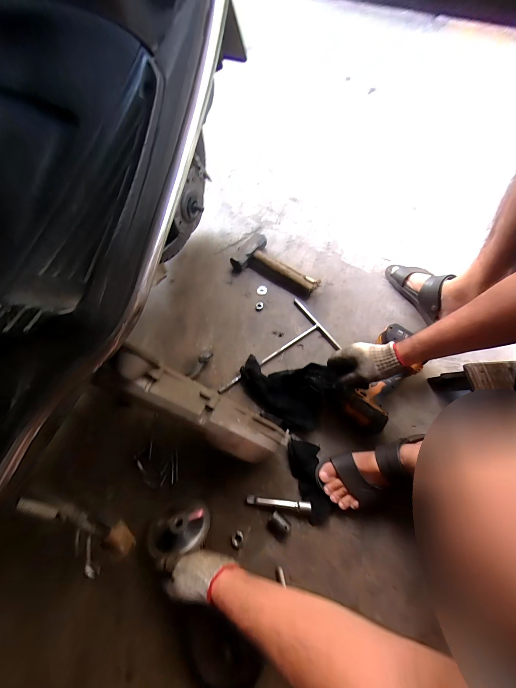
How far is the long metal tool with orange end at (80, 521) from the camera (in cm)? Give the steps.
Opposite edges: (20, 497), (134, 545)
True size ≈ 17.6 cm
Size in pixels = sqrt((134 - 20)^2 + (545 - 497)^2) = 124 px
Focal length ≈ 260 px
Distance from the camera = focal length * true size / size in pixels = 260 * 17.6 / 124 = 36.9 cm
